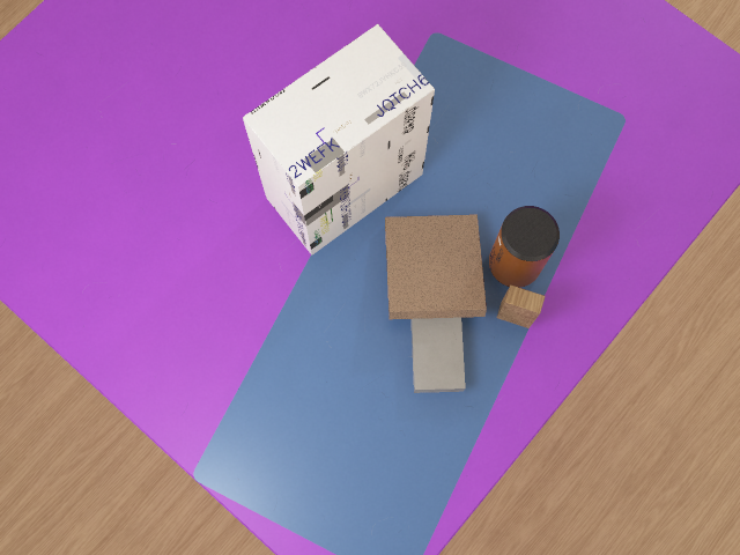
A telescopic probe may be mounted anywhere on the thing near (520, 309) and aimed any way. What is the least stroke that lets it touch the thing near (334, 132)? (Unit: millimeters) 190
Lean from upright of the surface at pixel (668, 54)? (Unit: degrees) 90
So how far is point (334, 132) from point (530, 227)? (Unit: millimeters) 253
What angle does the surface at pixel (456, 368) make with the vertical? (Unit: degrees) 90
